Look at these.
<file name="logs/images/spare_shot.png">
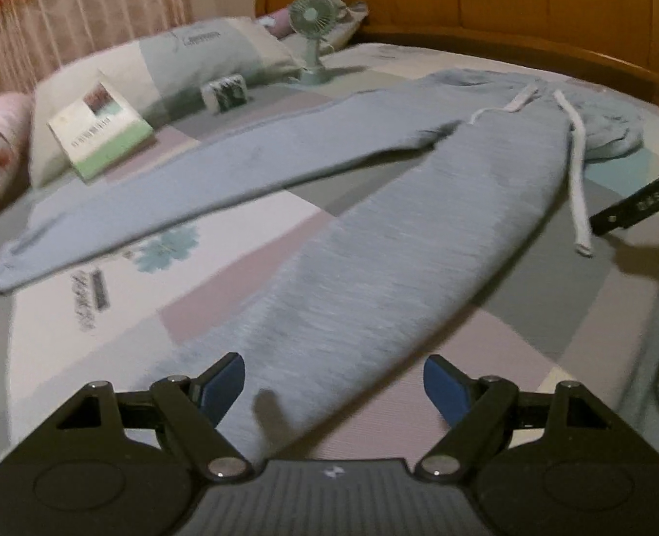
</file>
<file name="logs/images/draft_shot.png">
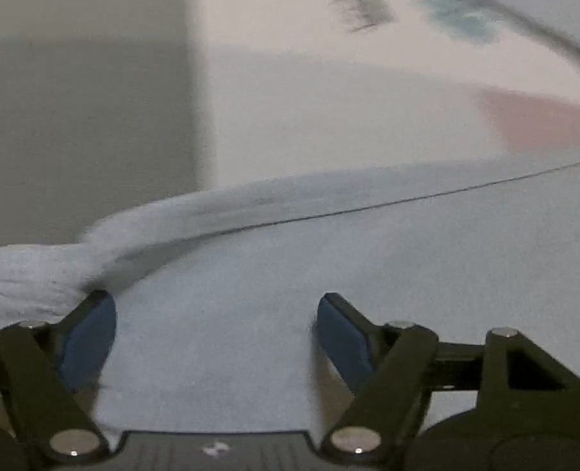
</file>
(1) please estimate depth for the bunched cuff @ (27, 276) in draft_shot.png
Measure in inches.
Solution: 5.6 inches
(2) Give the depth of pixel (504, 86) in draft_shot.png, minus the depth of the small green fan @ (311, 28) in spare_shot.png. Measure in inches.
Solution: -13.0 inches
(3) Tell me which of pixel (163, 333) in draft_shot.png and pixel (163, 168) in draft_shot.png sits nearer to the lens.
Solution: pixel (163, 333) in draft_shot.png
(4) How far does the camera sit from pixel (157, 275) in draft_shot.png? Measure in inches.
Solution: 6.3 inches
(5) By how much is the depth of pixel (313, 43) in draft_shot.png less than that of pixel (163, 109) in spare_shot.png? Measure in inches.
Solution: 15.7 inches
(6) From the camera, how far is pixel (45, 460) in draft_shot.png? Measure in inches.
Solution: 2.1 inches
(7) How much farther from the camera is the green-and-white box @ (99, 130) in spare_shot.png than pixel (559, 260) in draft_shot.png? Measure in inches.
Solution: 13.7 inches
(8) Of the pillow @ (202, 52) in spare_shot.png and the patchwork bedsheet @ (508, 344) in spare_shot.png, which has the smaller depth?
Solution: the patchwork bedsheet
